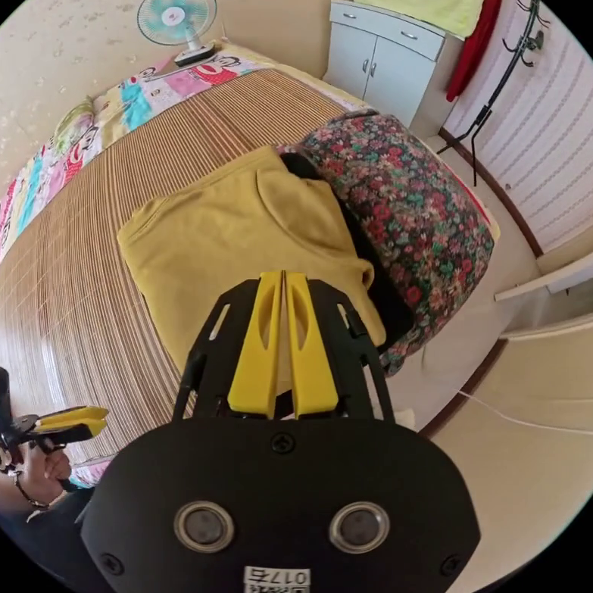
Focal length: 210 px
distance camera to the point at (132,305) - 30.9 cm
nearer of the point at (410,173) and the point at (226,382) - the point at (226,382)
the point at (101,321) distance to camera - 30.3 cm
estimated 3D distance, the point at (226,382) to the point at (109,165) - 74.4 cm
depth reading for the point at (185,124) - 40.4 cm
the point at (384,332) camera depth - 25.1 cm
